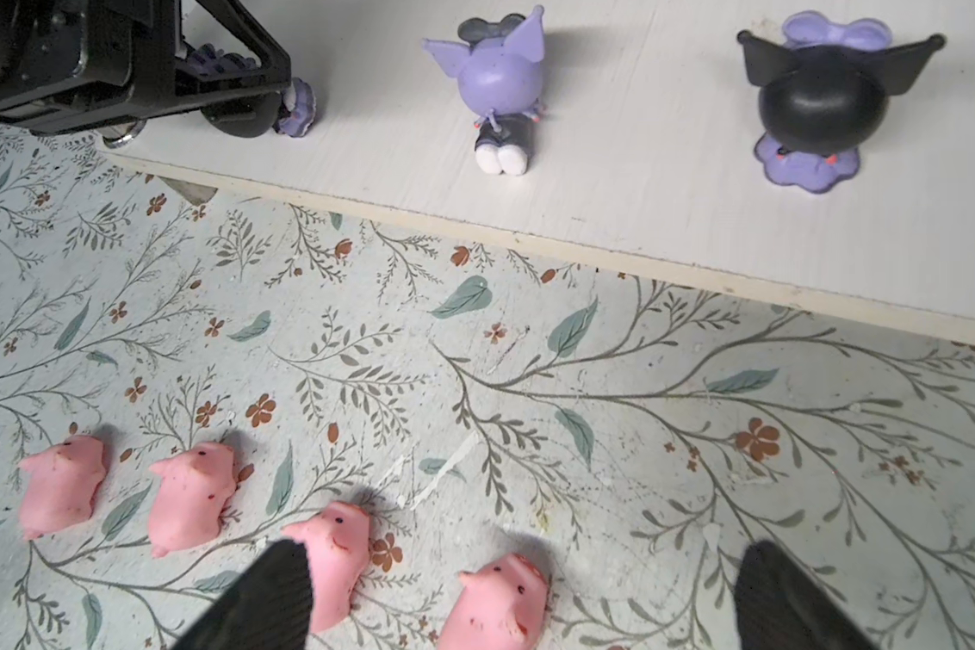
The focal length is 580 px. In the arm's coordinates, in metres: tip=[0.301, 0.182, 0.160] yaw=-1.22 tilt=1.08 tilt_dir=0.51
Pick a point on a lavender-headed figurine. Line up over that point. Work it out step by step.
Lavender-headed figurine: at (499, 75)
Spot straight below the gripper: (633, 618)
Gap right in the image ≈ -0.020 m
Gap up in the image ≈ 0.168 m
Image right, in the arm's axes = (cos(yaw), sin(yaw)) = (cos(-1.22), sin(-1.22)) = (0.344, -0.939)
Image up, in the arm's axes = (-sin(yaw), cos(yaw)) = (0.939, 0.344)
Move = gap right · image right + gap up · image up = -0.020 · (0.344, -0.939) + 0.168 · (0.939, 0.344) = (0.151, 0.077) m
Goal = tip + move = (0.301, 0.182) + (0.151, 0.077) = (0.452, 0.259) m
Length of the move = √(0.151² + 0.077²) = 0.169 m
Lined up before moving (within 0.02 m)? 0.169 ≥ 0.02, so no
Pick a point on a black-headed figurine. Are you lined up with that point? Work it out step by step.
Black-headed figurine: at (818, 96)
Spot straight below the gripper: (633, 618)
Gap right in the image ≈ 0.082 m
Gap up in the image ≈ 0.116 m
Image right, in the arm's axes = (cos(yaw), sin(yaw)) = (cos(-1.22), sin(-1.22)) = (0.344, -0.939)
Image up, in the arm's axes = (-sin(yaw), cos(yaw)) = (0.939, 0.344)
Move = gap right · image right + gap up · image up = 0.082 · (0.344, -0.939) + 0.116 · (0.939, 0.344) = (0.137, -0.037) m
Goal = tip + move = (0.301, 0.182) + (0.137, -0.037) = (0.438, 0.145) m
Length of the move = √(0.137² + (-0.037)²) = 0.142 m
Lined up (within 0.02 m)? 0.142 ≥ 0.02, so no
